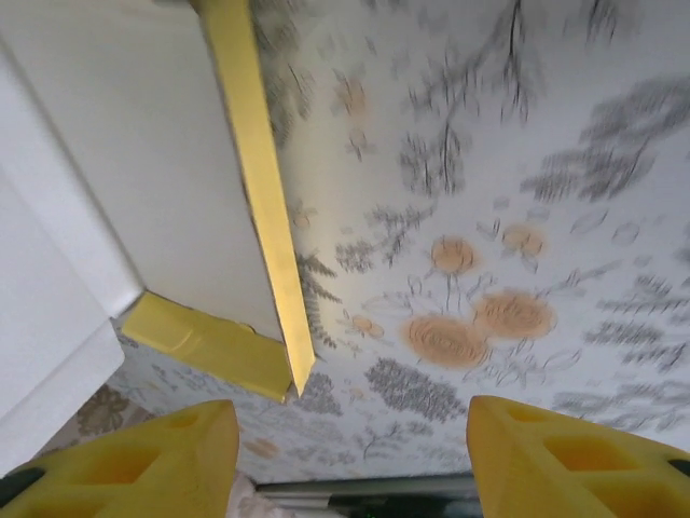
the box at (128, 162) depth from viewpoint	0.201m
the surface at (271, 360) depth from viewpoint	0.248m
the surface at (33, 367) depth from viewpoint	0.243m
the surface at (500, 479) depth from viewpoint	0.076m
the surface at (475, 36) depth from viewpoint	0.108m
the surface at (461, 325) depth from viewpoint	0.189m
